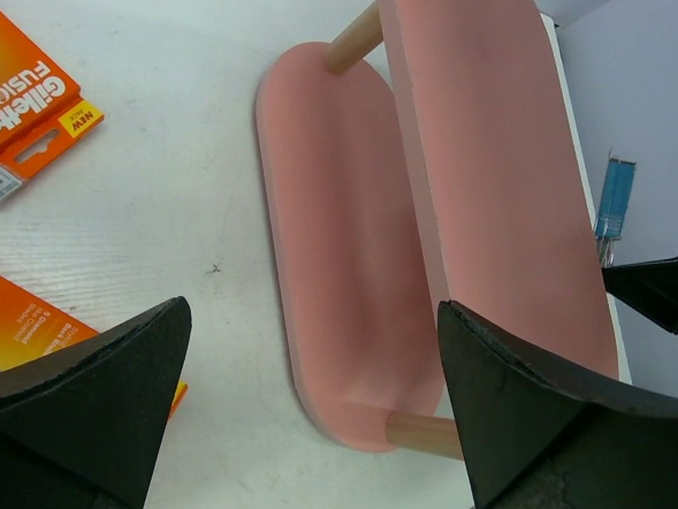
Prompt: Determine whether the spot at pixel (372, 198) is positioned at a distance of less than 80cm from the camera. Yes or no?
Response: yes

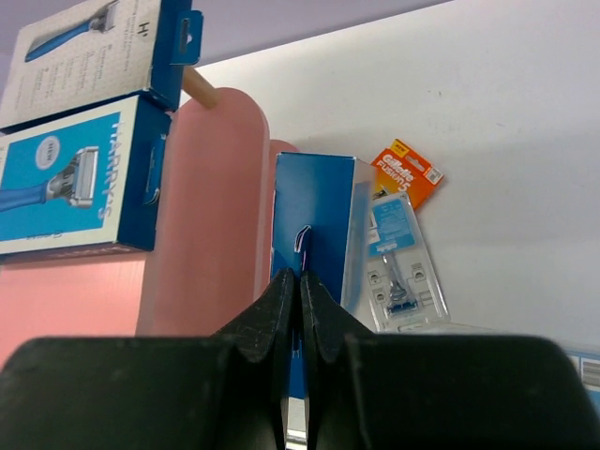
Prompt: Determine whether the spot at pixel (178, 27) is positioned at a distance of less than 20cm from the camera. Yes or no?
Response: no

